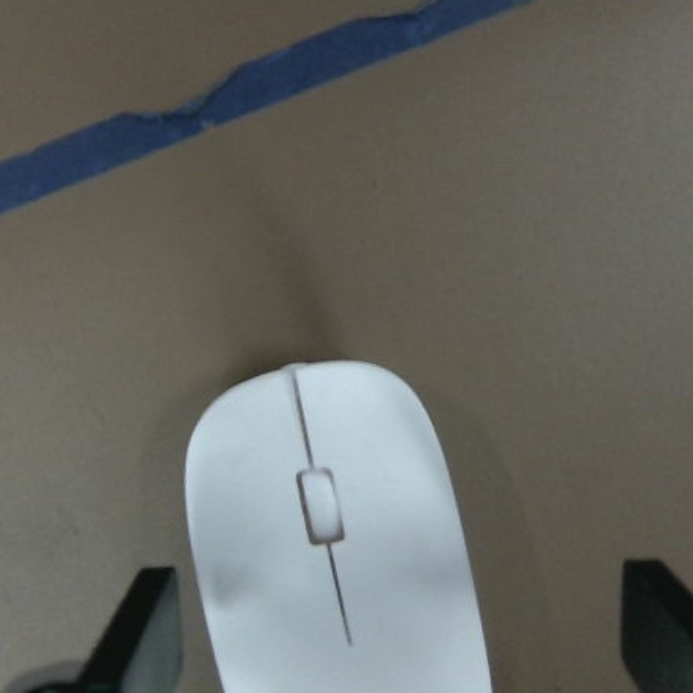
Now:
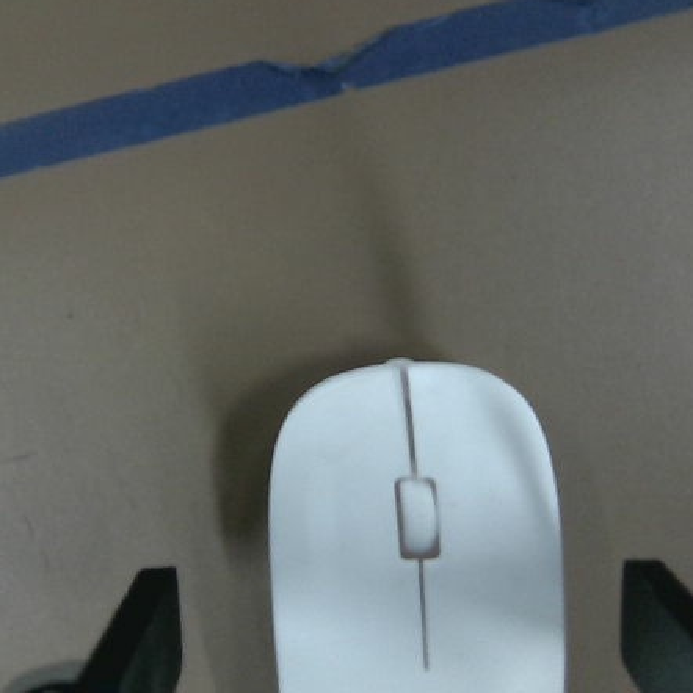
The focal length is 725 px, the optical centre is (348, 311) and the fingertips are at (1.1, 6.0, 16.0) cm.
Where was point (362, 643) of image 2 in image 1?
[288, 628]
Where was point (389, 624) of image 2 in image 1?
[309, 608]
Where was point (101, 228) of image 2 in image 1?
[5, 282]
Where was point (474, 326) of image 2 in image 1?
[362, 325]
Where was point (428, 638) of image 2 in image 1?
[347, 615]
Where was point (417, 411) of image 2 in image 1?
[308, 408]
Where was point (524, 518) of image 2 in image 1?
[419, 495]
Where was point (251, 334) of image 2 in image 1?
[159, 359]
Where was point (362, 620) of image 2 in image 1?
[284, 606]
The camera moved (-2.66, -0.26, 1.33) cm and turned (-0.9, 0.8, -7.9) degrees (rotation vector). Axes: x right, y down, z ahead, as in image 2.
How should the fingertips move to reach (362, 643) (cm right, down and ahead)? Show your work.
In image 1: (288, 628)
Lens distortion: small
Corrected for the turn = (288, 628) rotated by (0.9, -0.8, 7.9) degrees = (236, 603)
Disparity in x = 236 - 362 = -126 px
Pixels from centre = 236 - 348 = -112 px
Depth = (focal length * move right - pixels from centre * move ahead) / disparity = (725 * (-2.66) - (-112) * 1.33) / (-126) = (-1928.5 - (-148.96)) / (-126) = -1779.54 / (-126) = 14.1 cm
Right of the camera = (x - centre x) * depth / focal length = (362 - 348) * 14.1 / 725 = 0.3 cm
Down from the camera = (y - centre y) * depth / focal length = (643 - 311) * 14.1 / 725 = 6.5 cm
Offset = (right, down, depth) - fingertips = (0.3, 6.5, 14.1) - (1.1, 6.0, 16.0) = (-0.8, 0.5, -1.9) cm
Would the fingertips close on that exact spot? yes
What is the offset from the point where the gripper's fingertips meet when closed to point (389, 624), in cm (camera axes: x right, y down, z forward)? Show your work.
In image 1: (309, 608)
Lens distortion: small
Corrected for the turn = (309, 608) rotated by (0.9, -0.8, 7.9) degrees = (260, 586)
Disparity in x = 260 - 389 = -129 px
Pixels from centre = 260 - 348 = -88 px
Depth = (focal length * move right - pixels from centre * move ahead) / disparity = (725 * (-2.66) - (-88) * 1.33) / (-129) = (-1928.5 - (-117.04)) / (-129) = -1811.46 / (-129) = 14.0 cm
Right of the camera = (x - centre x) * depth / focal length = (389 - 348) * 14.0 / 725 = 0.8 cm
Down from the camera = (y - centre y) * depth / focal length = (624 - 311) * 14.0 / 725 = 6.0 cm
Offset = (right, down, depth) - fingertips = (0.8, 6.0, 14.0) - (1.1, 6.0, 16.0) = (-0.3, 0.0, -2.0) cm
Would the fingertips close on that exact spot? yes
